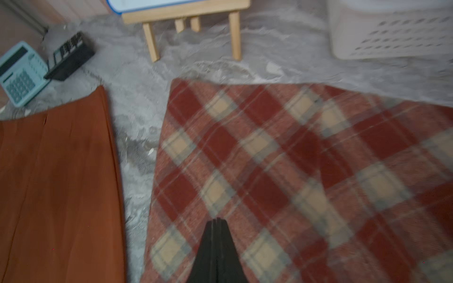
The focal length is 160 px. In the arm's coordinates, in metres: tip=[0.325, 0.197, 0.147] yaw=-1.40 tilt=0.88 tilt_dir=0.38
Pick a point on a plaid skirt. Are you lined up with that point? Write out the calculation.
Plaid skirt: pixel (269, 147)
Where the gripper would land if it went straight down: (220, 230)
Gap right in the image ≈ 0.043 m
Gap up in the image ≈ 0.093 m
Image right, in the arm's axes = (cos(yaw), sin(yaw)) = (cos(-1.40), sin(-1.40)) = (0.170, -0.985)
Image up, in the arm's axes = (-sin(yaw), cos(yaw)) = (0.985, 0.170)
Move = gap right × image right + gap up × image up = 0.043 × (0.170, -0.985) + 0.093 × (0.985, 0.170) = (0.099, -0.027) m
Goal = tip + move = (0.325, 0.197) + (0.099, -0.027) = (0.424, 0.170) m
Length of the move = √(0.099² + (-0.027)²) = 0.103 m
Lined up (within 0.02 m)? 0.103 ≥ 0.02, so no
